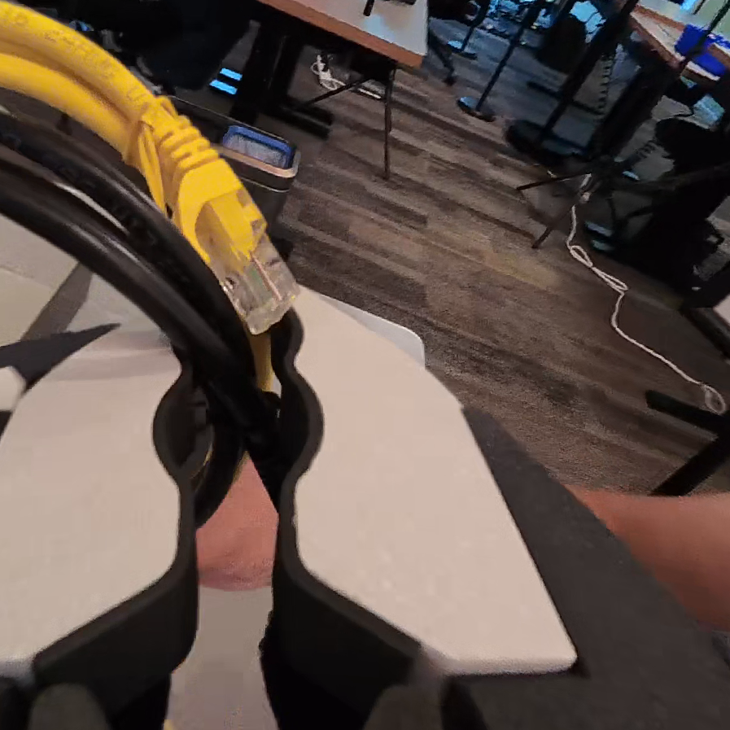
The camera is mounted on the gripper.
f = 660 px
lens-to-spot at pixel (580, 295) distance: 277 cm
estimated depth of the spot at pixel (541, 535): 8 cm
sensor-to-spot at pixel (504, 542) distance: 8 cm
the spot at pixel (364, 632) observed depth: 7 cm
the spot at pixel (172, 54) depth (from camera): 203 cm
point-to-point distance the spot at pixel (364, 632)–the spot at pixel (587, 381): 234 cm
